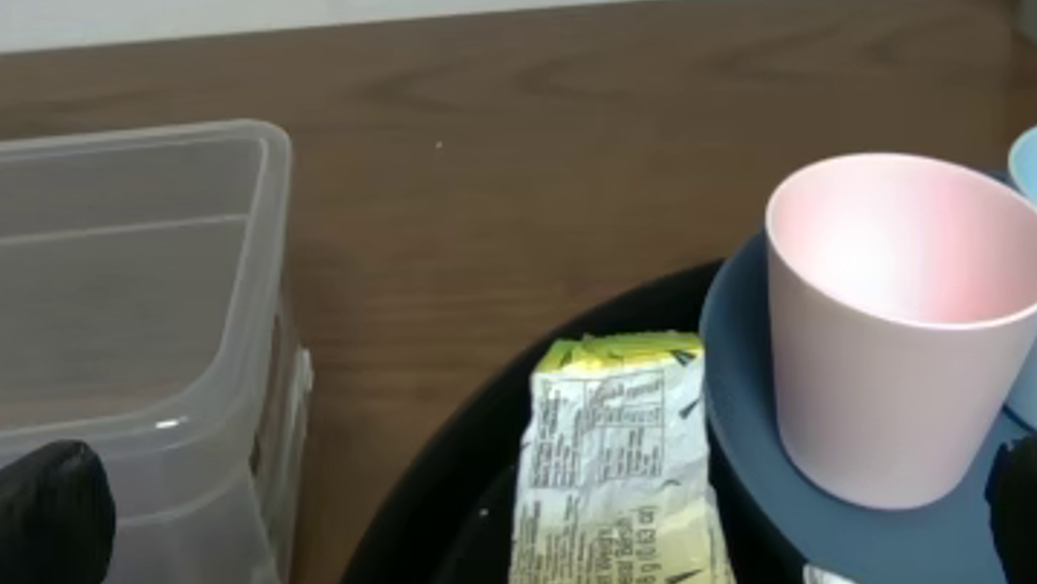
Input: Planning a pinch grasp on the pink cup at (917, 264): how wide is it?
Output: 6.4 cm
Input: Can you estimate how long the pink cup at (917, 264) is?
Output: 9.9 cm
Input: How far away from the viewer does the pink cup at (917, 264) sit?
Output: 28.5 cm
